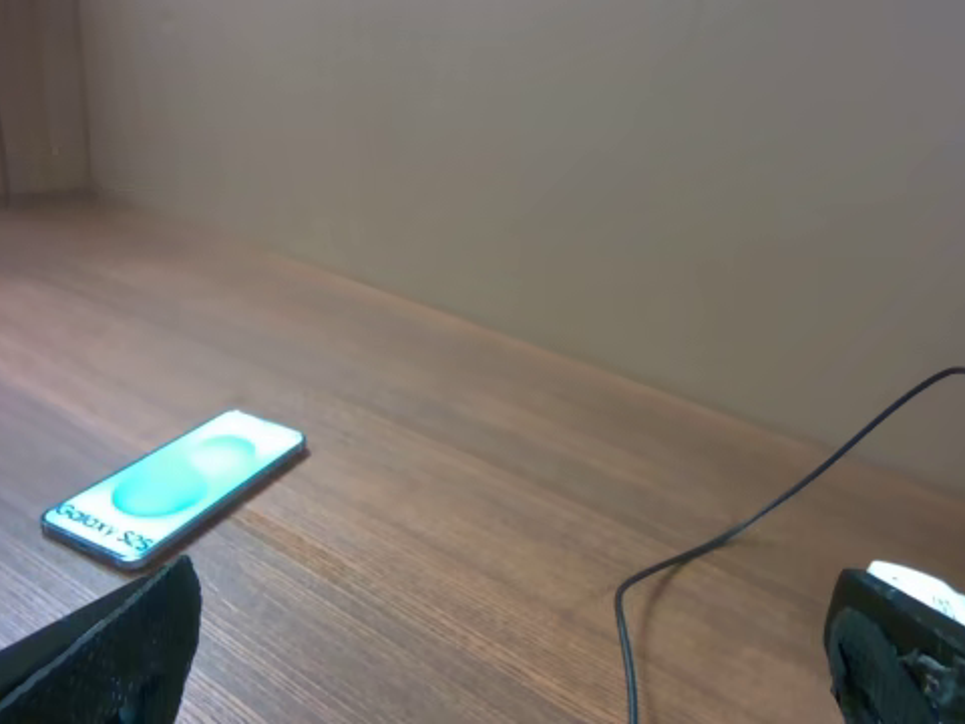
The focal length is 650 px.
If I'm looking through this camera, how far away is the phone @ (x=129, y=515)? 13.9 in
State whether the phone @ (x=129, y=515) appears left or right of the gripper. Left
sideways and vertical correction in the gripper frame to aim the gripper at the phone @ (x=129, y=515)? 8.3 in left / 6.0 in down
